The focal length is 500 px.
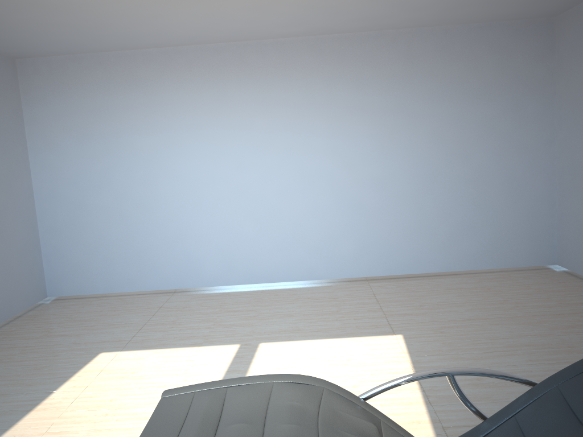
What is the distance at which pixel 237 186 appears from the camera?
6091 millimetres

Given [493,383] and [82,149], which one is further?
[82,149]

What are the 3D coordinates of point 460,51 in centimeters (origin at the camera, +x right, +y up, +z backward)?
(195, 193, -584)

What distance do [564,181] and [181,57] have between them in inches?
184

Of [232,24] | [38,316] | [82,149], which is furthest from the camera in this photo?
[82,149]

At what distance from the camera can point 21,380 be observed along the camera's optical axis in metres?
3.91

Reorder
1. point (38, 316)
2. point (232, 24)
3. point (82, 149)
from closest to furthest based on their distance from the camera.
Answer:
point (232, 24)
point (38, 316)
point (82, 149)

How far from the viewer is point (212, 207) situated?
241 inches

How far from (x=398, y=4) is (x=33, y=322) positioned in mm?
4972

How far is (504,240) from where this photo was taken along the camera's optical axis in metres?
6.11

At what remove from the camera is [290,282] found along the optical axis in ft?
20.4

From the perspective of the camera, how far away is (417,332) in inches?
171

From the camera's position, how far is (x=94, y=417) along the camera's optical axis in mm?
3250

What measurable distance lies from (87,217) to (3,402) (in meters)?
2.96

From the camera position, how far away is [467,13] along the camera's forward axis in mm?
5350

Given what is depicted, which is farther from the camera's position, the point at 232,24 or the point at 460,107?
the point at 460,107

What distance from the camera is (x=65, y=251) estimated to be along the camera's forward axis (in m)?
6.23

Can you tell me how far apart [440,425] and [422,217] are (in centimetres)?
351

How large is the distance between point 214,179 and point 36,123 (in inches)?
88.1

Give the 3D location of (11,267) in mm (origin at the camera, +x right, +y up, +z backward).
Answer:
(-3101, -538, -5584)

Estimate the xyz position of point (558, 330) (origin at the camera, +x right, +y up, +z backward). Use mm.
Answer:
(2195, -923, -4146)

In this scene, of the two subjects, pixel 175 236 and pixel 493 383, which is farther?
pixel 175 236

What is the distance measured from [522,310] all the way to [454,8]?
3.05 meters
